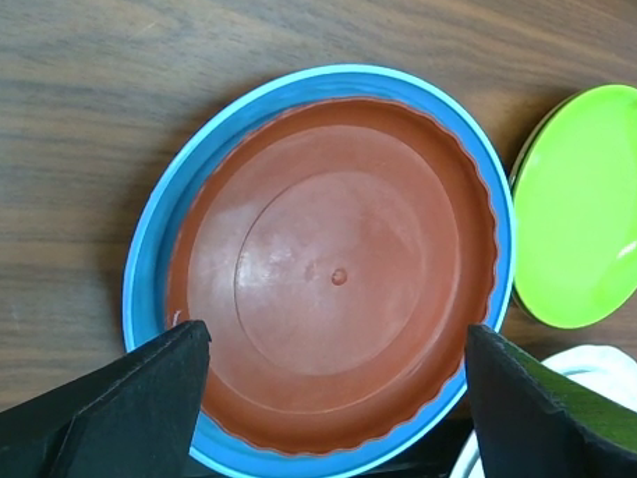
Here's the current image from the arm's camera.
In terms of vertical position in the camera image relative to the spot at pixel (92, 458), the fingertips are further up.
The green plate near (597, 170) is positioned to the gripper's right.
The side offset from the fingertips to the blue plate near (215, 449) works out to 5.7 cm left.
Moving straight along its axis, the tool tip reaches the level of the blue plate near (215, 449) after 1.0 cm.
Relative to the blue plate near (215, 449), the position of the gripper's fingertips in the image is higher.
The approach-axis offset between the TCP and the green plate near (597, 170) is 18.3 cm.
